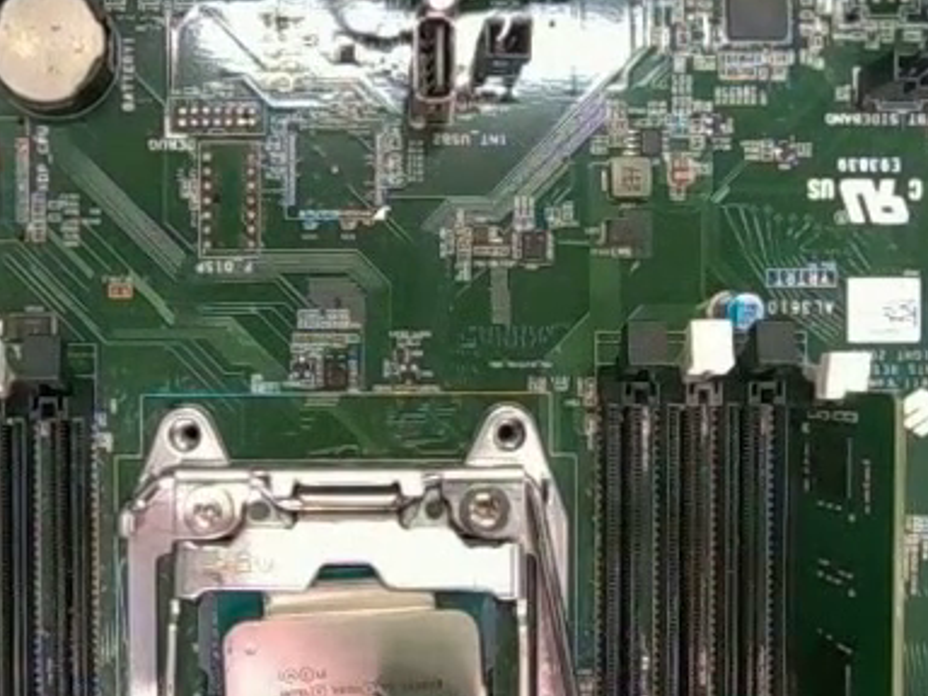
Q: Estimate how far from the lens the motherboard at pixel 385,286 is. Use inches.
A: 6.7 in
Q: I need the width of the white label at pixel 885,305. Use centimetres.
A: 1.4 cm
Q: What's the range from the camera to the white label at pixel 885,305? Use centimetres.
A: 17.1 cm
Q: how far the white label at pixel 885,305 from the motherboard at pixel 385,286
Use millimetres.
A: 90 mm
